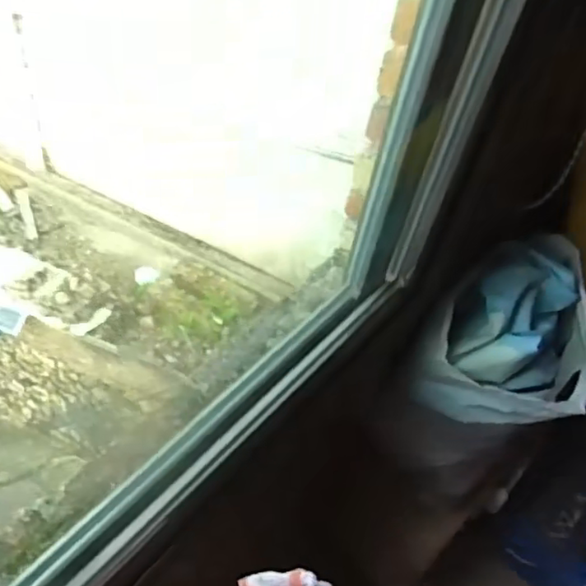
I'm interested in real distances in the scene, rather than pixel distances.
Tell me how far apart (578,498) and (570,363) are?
652 mm

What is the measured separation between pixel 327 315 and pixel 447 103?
24.2 cm

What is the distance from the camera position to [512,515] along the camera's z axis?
1.424 metres

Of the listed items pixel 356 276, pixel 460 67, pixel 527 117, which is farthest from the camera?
pixel 527 117

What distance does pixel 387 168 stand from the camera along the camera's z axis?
2.054 feet

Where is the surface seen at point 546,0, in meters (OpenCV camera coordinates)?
(0.216, -0.246, 0.604)

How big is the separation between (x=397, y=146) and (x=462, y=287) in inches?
14.30

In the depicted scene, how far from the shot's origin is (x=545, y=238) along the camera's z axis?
37.84 inches

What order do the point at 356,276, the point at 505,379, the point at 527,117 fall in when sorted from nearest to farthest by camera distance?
1. the point at 356,276
2. the point at 527,117
3. the point at 505,379

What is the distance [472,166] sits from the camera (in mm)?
704

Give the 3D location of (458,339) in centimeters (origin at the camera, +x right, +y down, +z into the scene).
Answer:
(23.7, 7.8, 90.5)

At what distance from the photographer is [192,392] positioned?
752 millimetres

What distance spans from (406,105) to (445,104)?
5.7 centimetres

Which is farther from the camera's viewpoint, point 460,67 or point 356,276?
point 356,276

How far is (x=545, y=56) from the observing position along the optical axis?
30.04 inches

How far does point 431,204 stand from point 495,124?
0.095 m

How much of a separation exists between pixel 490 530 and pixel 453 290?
2.416 ft

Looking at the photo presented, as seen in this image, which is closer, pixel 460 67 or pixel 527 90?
pixel 460 67

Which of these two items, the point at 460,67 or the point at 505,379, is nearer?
the point at 460,67

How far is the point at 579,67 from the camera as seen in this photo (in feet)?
2.445

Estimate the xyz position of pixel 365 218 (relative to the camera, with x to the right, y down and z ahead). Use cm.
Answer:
(7.2, -7.2, 67.4)

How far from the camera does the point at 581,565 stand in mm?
1324

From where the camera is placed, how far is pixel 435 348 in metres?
0.877
